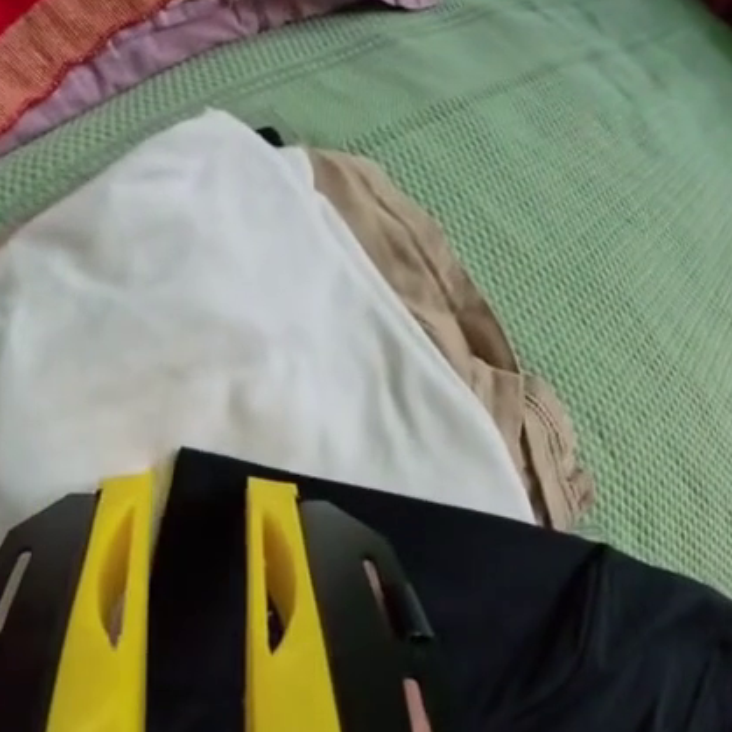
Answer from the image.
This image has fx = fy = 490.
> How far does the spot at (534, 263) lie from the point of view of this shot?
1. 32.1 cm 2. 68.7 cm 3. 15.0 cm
1
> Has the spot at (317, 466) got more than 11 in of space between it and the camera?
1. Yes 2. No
2
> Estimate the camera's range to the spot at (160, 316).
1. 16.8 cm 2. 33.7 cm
1
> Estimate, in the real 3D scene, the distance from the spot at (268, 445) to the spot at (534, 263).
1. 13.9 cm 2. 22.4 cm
2
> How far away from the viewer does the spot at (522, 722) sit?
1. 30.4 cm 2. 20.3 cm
2
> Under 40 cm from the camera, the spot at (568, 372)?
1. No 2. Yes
2
